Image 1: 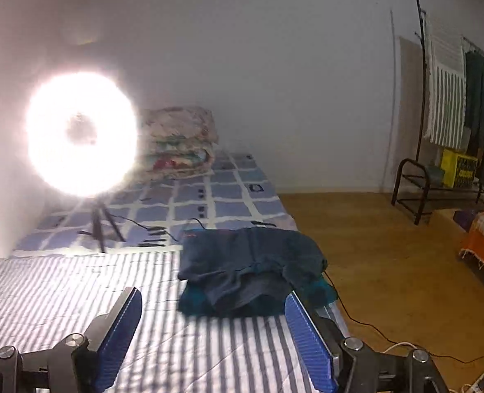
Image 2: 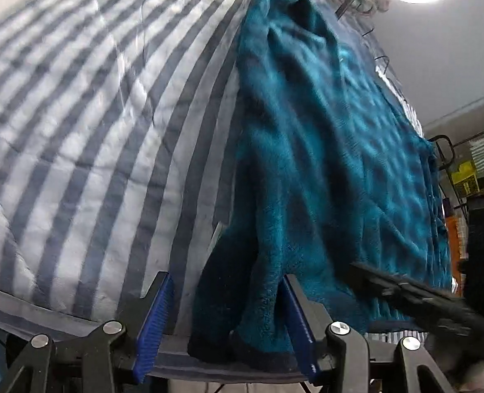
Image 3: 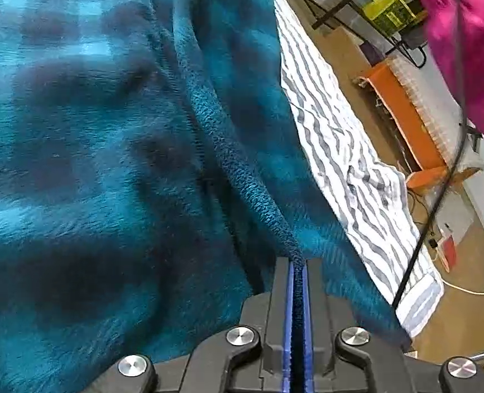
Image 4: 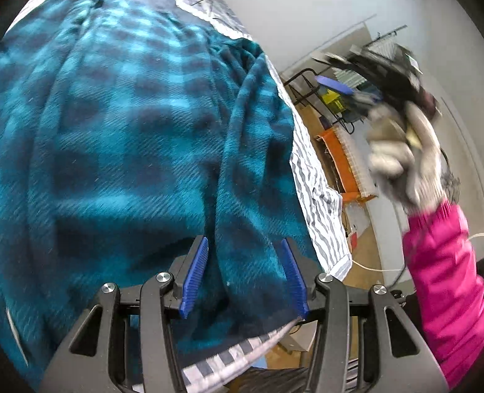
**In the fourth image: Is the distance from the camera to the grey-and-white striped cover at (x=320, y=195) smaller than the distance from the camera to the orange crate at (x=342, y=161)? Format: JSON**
{"estimate": true}

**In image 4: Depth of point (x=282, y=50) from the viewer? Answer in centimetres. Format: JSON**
{"estimate_cm": 163.0}

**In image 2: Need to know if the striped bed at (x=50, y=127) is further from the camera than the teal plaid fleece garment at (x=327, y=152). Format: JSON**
{"estimate": false}

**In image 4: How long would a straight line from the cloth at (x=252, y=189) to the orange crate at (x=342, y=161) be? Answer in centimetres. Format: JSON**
{"estimate_cm": 166.8}

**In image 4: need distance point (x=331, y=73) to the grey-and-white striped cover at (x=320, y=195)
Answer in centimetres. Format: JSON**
{"estimate_cm": 215.5}

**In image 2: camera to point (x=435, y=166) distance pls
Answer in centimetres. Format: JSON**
{"estimate_cm": 48.9}

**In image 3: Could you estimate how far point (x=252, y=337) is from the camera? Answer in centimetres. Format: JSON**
{"estimate_cm": 8.0}

